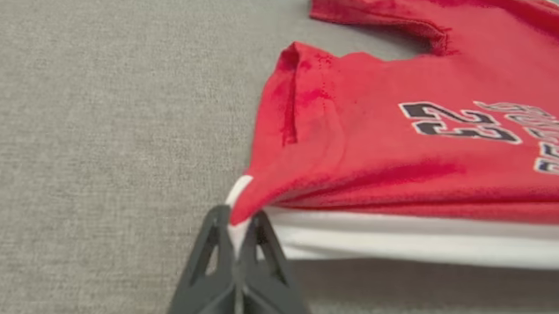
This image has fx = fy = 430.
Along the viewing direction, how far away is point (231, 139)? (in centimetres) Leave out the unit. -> 18.3
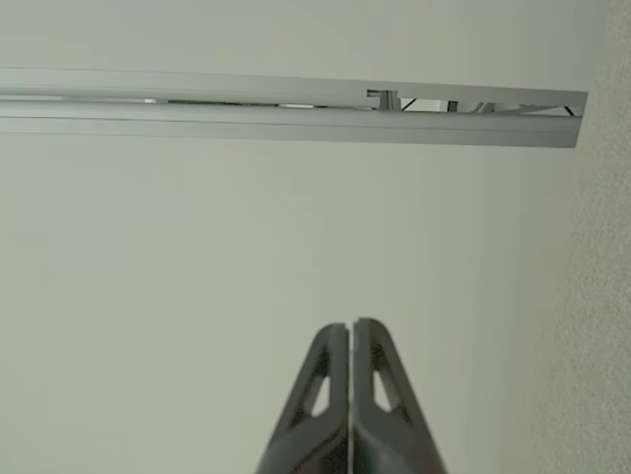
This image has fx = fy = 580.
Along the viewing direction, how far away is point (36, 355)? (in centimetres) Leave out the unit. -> 84.8
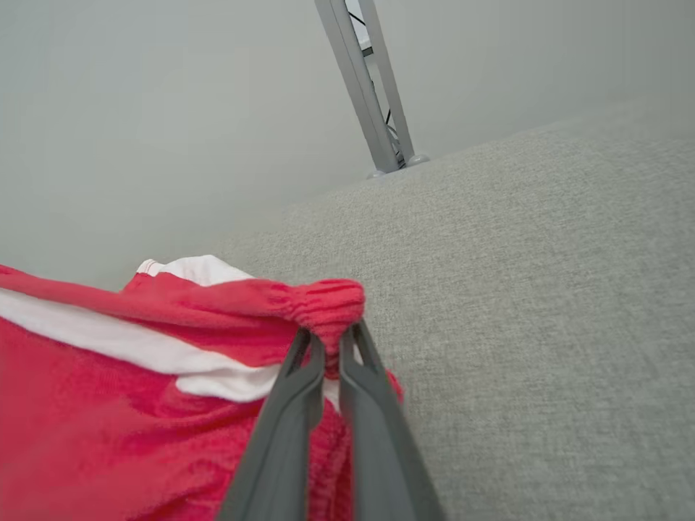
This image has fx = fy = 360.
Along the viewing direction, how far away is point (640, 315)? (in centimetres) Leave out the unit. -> 13.4
